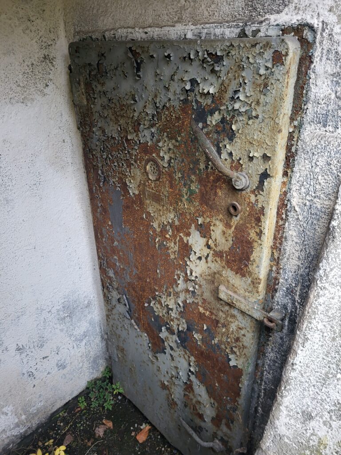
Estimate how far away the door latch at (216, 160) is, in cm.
83.8
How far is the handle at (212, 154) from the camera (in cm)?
83.8
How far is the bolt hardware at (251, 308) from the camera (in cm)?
97.5
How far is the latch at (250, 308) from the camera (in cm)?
97.5
